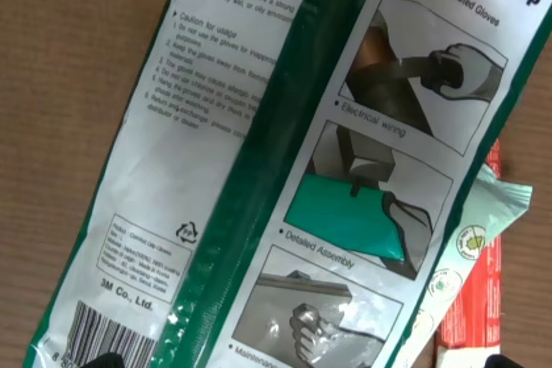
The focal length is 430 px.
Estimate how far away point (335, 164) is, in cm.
14.6
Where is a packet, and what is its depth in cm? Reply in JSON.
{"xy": [207, 260], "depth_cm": 15.6}
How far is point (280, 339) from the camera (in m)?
0.154
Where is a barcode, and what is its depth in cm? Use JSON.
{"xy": [99, 337], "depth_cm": 16.5}
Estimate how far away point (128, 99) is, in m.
0.171
